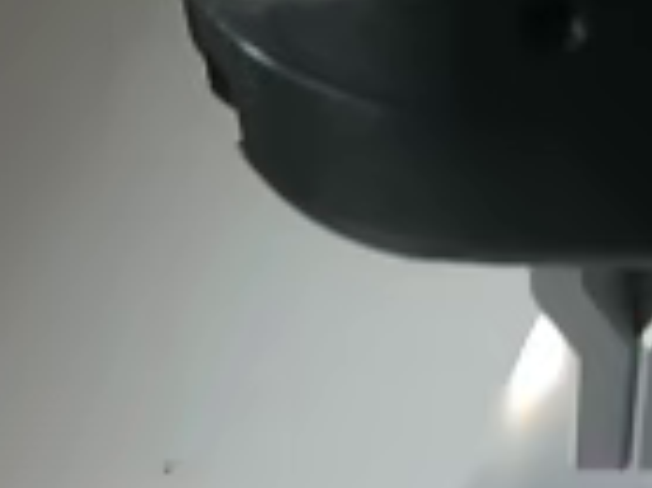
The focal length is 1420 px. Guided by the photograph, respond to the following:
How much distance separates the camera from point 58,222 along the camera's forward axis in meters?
1.706

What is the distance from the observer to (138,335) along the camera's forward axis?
1494 millimetres

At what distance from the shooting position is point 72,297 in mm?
1603

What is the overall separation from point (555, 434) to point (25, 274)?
1488mm

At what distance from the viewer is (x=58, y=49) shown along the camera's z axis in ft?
6.402

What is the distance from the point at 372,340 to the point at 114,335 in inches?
13.59

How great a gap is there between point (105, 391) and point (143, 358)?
50 millimetres

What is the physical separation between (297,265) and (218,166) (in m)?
0.222

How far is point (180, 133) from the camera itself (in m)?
1.670

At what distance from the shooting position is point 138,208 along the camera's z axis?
163.0 cm

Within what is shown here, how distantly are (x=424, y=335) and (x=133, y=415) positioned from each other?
332 mm

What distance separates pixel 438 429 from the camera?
3.876 ft

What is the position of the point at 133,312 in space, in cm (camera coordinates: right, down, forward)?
(-19.8, 7.2, 152.4)

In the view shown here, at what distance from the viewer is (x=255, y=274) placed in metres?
1.444

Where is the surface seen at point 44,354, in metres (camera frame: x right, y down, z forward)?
(-0.297, 0.120, 1.571)

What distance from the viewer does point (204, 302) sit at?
1.464 metres

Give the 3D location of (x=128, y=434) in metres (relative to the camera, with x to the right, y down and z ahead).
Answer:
(-0.191, 0.186, 1.413)
